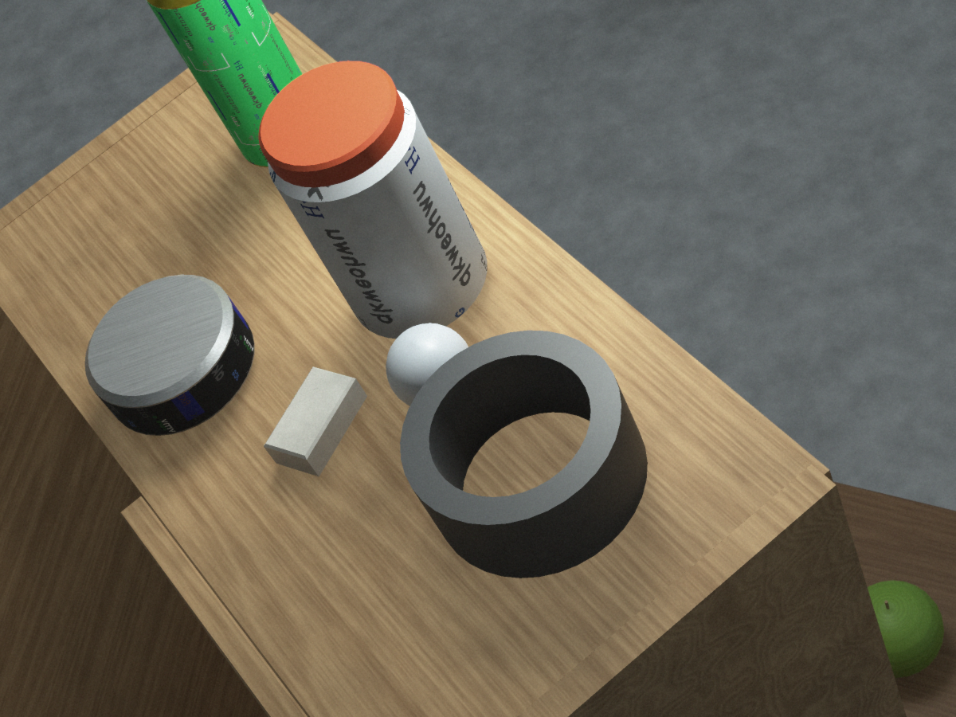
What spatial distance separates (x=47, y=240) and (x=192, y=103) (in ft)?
0.399

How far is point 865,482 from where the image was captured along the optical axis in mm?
2542

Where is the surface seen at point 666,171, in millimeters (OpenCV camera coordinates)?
(327, -324, 3025)

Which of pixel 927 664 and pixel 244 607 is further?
pixel 927 664

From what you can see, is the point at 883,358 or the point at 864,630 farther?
the point at 883,358

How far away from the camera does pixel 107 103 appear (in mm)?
3640

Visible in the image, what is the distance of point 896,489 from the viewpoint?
2519 mm

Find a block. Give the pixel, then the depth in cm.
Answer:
[315,421], 85.7 cm

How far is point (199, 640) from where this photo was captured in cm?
129.6

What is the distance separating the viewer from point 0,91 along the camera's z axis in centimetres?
378.5

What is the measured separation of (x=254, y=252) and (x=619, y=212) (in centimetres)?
207.8

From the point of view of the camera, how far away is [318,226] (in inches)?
32.45

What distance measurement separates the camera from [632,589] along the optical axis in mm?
767

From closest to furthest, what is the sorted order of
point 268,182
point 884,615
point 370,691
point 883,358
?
1. point 370,691
2. point 268,182
3. point 884,615
4. point 883,358

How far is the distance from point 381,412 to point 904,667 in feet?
2.079

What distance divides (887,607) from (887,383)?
1337mm

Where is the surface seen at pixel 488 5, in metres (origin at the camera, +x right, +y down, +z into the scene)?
(0.021, -0.695, 3.433)

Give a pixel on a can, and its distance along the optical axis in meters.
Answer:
(170, 354), 0.892 meters

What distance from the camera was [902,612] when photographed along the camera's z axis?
1334mm
